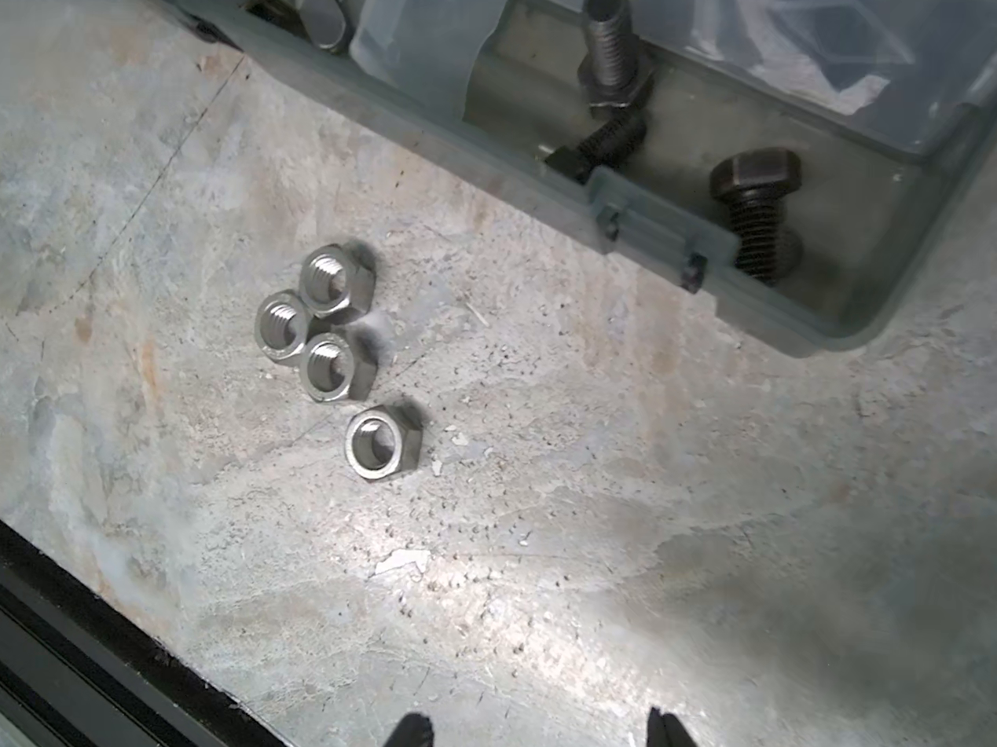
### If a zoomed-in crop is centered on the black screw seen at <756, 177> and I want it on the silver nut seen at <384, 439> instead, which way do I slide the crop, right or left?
left

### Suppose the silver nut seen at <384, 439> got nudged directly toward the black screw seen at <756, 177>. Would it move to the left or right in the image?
right

